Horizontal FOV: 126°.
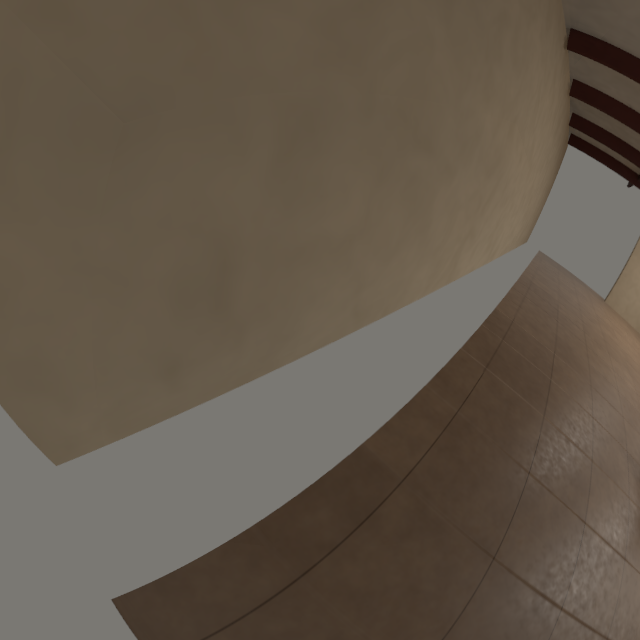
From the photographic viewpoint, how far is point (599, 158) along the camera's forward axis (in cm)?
461.4

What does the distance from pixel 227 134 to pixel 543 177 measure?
684.4 centimetres

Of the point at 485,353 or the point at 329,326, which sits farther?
the point at 485,353

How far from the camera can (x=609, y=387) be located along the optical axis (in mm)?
2147

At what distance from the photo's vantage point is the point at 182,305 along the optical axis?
2.654ft

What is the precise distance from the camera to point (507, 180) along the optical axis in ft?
7.99

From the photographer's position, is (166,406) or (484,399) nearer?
(166,406)

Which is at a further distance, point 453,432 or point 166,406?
point 453,432

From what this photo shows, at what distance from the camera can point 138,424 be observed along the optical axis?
93.8cm

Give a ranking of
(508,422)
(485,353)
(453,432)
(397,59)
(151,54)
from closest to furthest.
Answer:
(151,54)
(397,59)
(453,432)
(508,422)
(485,353)

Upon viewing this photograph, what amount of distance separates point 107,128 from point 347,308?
53.29 inches

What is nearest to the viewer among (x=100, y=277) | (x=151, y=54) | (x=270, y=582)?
(x=151, y=54)

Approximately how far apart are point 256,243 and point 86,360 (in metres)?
0.64

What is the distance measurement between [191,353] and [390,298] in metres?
1.36

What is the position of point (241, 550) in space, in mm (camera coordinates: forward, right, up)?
(735, -263, -772)

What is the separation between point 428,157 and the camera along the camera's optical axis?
1.22 meters

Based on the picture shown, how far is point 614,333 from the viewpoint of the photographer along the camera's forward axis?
394.5 cm

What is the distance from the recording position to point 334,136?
31.48 inches

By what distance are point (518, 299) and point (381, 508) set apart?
3.42 m

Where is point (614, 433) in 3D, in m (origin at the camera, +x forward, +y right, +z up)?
(1.546, 2.735, -1.054)

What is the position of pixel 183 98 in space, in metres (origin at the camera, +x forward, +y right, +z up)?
(0.452, -0.296, 0.480)

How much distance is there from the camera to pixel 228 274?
2.853ft

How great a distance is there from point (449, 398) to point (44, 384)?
73.10 inches
